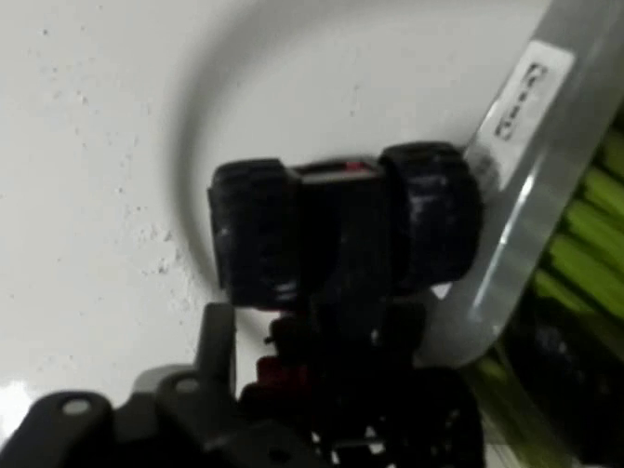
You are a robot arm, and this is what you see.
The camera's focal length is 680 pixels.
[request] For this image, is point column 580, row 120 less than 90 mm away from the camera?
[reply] No.
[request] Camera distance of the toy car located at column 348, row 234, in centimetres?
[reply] The camera is 14.1 cm from the toy car located at column 348, row 234.
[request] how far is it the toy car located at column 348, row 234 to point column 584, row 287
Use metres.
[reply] Estimated: 0.053 m.
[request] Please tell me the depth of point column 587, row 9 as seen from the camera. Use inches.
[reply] Looks like 5.8 in.
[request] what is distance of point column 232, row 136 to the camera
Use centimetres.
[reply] The depth is 17.4 cm.
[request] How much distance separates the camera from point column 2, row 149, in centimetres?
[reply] Roughly 16.9 cm.
